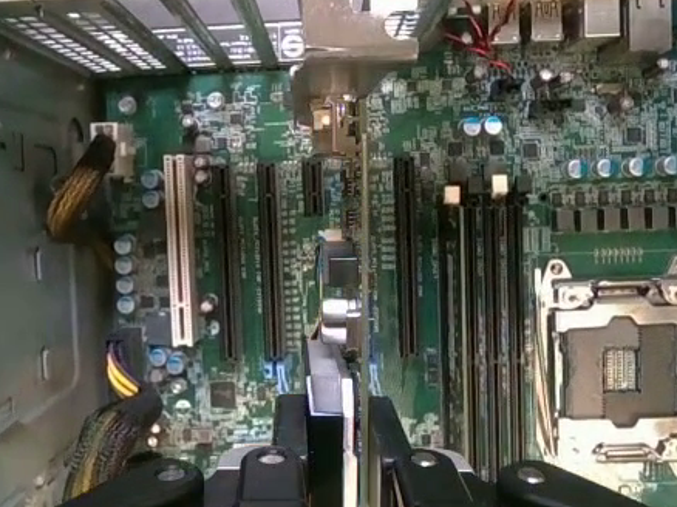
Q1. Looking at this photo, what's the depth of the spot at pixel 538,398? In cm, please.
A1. 28.6

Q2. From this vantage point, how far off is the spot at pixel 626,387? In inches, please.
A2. 11.3

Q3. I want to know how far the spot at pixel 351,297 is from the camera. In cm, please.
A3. 17.6

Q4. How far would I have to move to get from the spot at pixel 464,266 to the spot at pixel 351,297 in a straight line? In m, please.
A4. 0.118

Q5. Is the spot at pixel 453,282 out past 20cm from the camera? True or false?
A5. True

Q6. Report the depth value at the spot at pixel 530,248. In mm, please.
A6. 282

